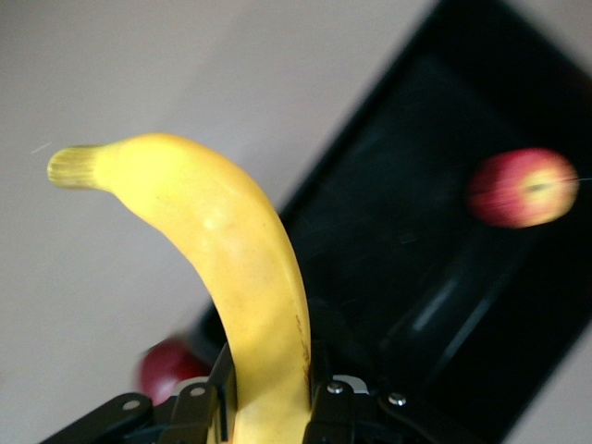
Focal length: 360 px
1. Which would the camera see as farther away: pixel (296,17) or pixel (137,423)?
Pixel (296,17).
2. Which would the camera see as farther away: pixel (250,283) or pixel (154,92)?
Pixel (154,92).
3. Which would the camera see as farther away: pixel (148,375) or pixel (261,345)?
Pixel (148,375).
4. how far away is pixel (504,367) from the camera in this shot
I need it in cm. No need to be exact.
Around 30 cm.
